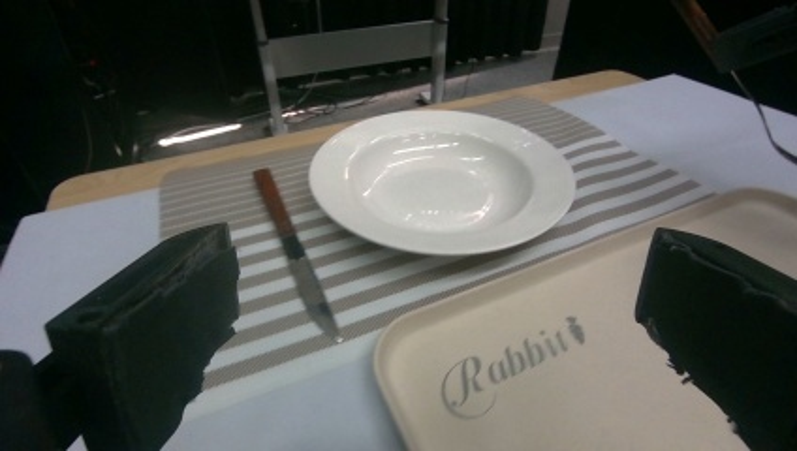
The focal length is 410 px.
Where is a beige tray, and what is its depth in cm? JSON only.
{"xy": [598, 397], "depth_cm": 21.7}
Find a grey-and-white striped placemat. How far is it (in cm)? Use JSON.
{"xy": [380, 280], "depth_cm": 28.5}
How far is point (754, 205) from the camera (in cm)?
34.7
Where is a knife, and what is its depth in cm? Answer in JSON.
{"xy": [309, 286], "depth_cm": 27.9}
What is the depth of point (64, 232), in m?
0.328
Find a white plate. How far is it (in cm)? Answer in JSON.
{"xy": [440, 183], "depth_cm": 36.6}
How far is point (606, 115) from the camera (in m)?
0.490
